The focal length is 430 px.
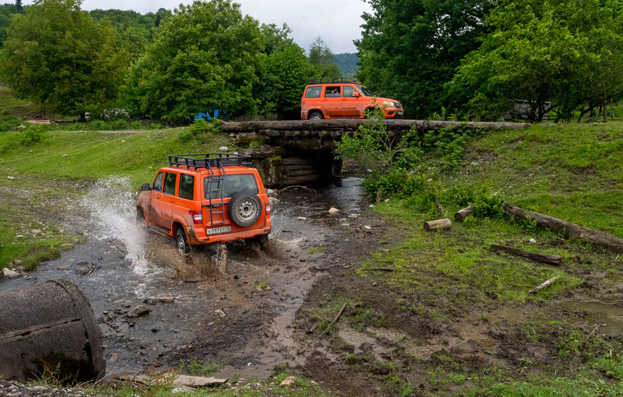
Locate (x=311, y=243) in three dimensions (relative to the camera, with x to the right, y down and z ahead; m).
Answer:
(-0.01, 1.15, 11.19)

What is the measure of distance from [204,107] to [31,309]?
2817 cm

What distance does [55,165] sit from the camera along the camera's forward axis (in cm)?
2191

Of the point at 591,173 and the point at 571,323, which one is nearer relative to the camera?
the point at 571,323

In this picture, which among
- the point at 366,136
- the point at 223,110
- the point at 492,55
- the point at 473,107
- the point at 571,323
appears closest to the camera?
the point at 571,323

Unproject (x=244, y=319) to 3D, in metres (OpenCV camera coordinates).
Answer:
(-1.05, 1.90, 6.78)

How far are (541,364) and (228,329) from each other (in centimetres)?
418

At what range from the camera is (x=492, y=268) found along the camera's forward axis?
8.33 metres

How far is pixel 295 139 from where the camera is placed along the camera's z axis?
792 inches

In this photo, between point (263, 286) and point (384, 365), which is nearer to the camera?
point (384, 365)

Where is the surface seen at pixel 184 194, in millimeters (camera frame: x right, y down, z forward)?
(-2751, -79, 9414)

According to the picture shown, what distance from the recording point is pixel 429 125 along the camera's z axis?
17.1 metres

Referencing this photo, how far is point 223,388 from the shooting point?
15.8ft

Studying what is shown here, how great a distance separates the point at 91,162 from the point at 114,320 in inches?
671

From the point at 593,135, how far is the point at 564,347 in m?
10.3

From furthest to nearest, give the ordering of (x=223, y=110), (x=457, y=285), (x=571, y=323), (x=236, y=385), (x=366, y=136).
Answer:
1. (x=223, y=110)
2. (x=366, y=136)
3. (x=457, y=285)
4. (x=571, y=323)
5. (x=236, y=385)

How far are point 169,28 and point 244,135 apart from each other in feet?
50.2

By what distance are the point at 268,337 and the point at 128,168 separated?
16.3m

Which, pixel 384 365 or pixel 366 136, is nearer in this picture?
pixel 384 365

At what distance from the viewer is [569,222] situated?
9.79 meters

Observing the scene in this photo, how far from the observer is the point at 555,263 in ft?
27.9

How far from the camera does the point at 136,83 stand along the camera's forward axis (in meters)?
36.2

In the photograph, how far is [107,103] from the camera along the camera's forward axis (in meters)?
38.6
